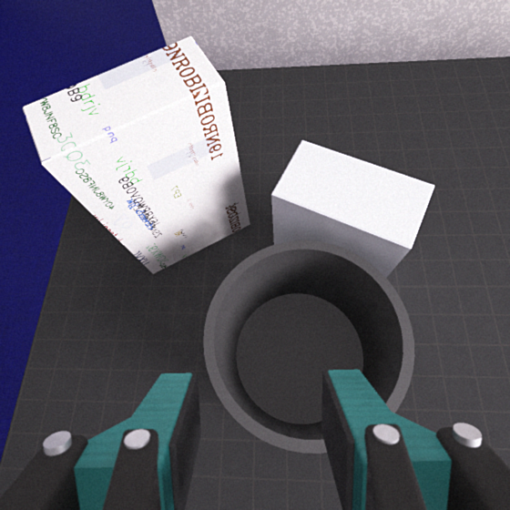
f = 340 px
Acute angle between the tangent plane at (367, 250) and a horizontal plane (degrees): 90
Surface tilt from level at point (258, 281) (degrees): 89
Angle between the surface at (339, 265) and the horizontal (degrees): 90
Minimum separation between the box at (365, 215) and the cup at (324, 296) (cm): 0.5
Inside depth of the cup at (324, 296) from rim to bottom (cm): 7.2
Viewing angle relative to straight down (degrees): 23
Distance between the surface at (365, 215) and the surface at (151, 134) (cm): 10.3
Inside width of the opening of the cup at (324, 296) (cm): 8.4
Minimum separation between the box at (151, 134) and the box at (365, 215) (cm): 3.1
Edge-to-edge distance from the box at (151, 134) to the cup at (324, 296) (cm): 5.4
